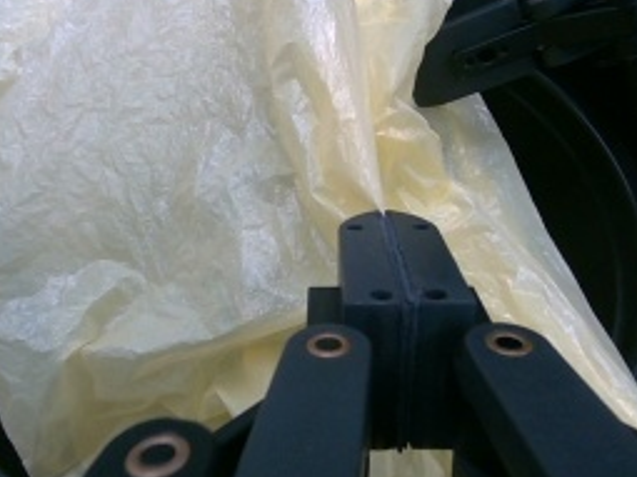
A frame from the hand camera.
Work out how far the yellow bag near column 176, row 196 is from the camera's viewpoint. [inches]
=> The yellow bag near column 176, row 196 sits about 5.6 inches away.
How far is the yellow bag near column 176, row 196 located from the surface at column 156, row 48? [inches]
=> I'd say 1.9 inches.
For the surface at column 333, row 216 and the surface at column 156, row 48, which is farther from the camera?
=> the surface at column 156, row 48
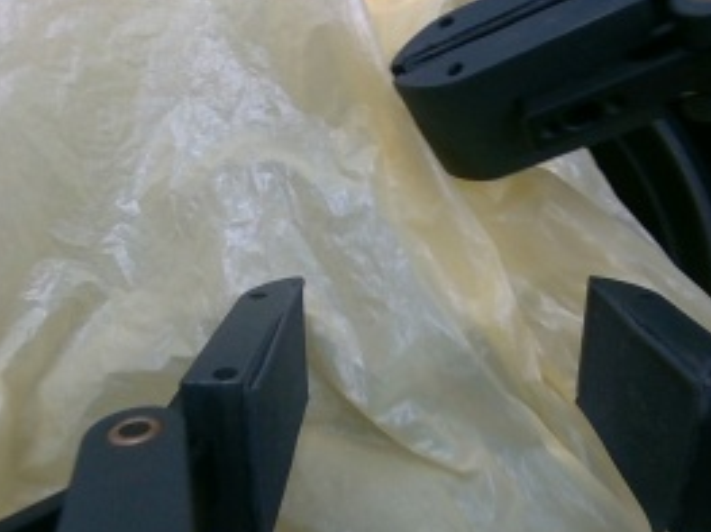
Work out how far the surface at column 331, row 141 is from the camera's viewpoint. [inches]
=> The surface at column 331, row 141 sits about 6.6 inches away.
How far is the surface at column 490, row 293 located from the surface at column 331, row 141? [inches]
=> I'd say 2.5 inches.
For the surface at column 528, row 244 and the surface at column 212, row 428, which is farther from the camera?
=> the surface at column 528, row 244
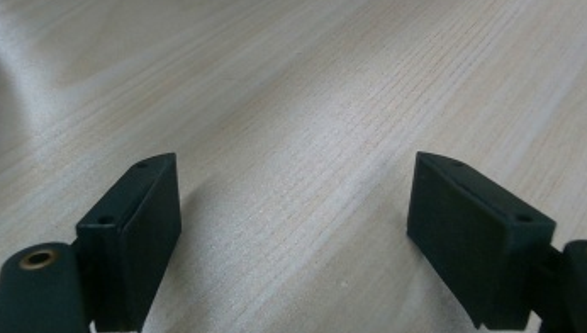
Work out how far the surface at column 453, row 220 is from the camera's viewpoint. [inches]
=> The surface at column 453, row 220 sits about 3.0 inches away.
How far is the surface at column 4, row 165 located from the surface at column 452, row 327? [inches]
=> I'd say 5.5 inches.
For the surface at column 452, row 327 and the surface at column 416, row 138, which is farther from the camera?
=> the surface at column 416, row 138
